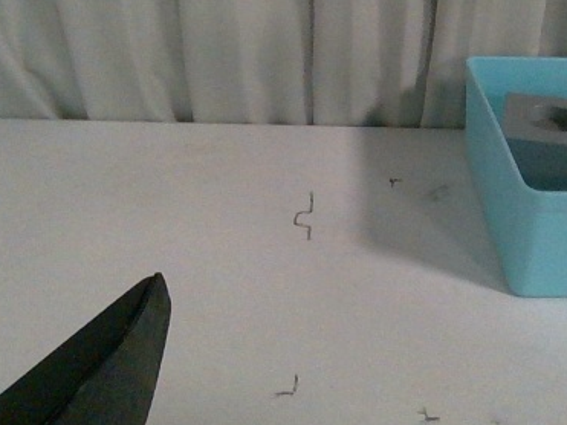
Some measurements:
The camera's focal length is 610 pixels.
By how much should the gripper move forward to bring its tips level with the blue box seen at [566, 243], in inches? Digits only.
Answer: 10.2
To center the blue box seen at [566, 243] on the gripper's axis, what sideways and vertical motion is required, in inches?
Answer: right 5.6, down 7.8
